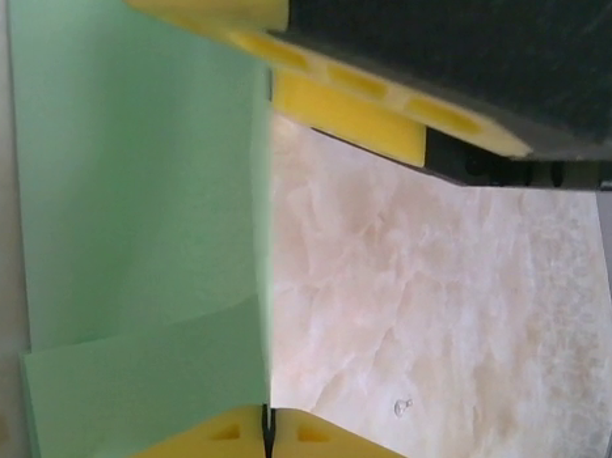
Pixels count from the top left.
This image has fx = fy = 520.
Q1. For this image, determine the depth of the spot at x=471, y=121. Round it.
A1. 6 cm.

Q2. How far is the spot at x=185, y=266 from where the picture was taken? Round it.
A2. 12 cm.

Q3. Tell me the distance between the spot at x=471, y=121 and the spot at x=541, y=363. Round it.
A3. 33 cm.

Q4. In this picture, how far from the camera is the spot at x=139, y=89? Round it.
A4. 12 cm.

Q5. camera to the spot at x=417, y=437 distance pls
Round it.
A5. 21 cm.

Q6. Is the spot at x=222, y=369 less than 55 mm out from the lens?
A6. No.

